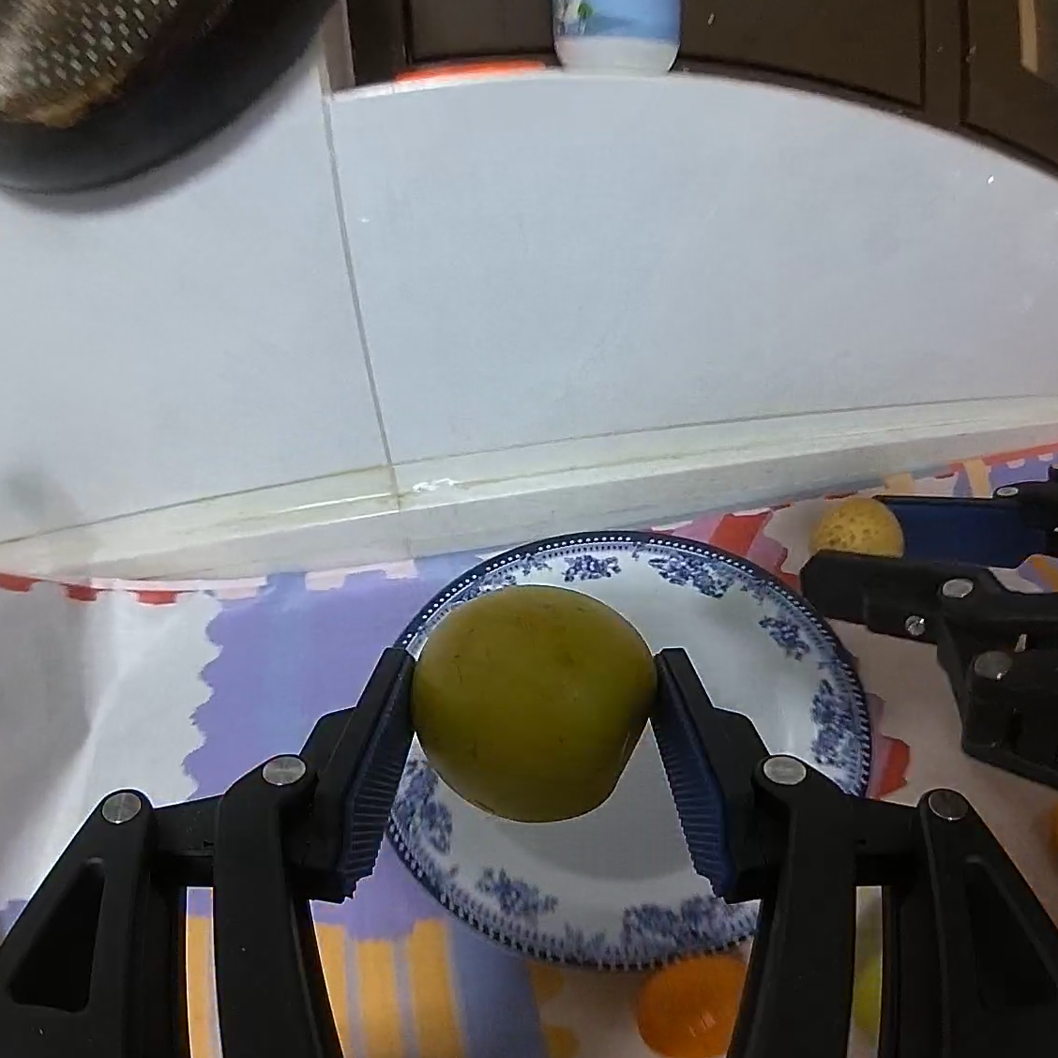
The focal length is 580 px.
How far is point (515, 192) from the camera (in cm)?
21.7
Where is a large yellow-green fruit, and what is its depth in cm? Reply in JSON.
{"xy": [531, 683], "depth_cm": 9.0}
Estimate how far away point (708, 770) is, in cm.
7.8
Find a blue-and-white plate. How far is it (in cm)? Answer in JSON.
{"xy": [598, 891], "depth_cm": 17.5}
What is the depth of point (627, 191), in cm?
22.3
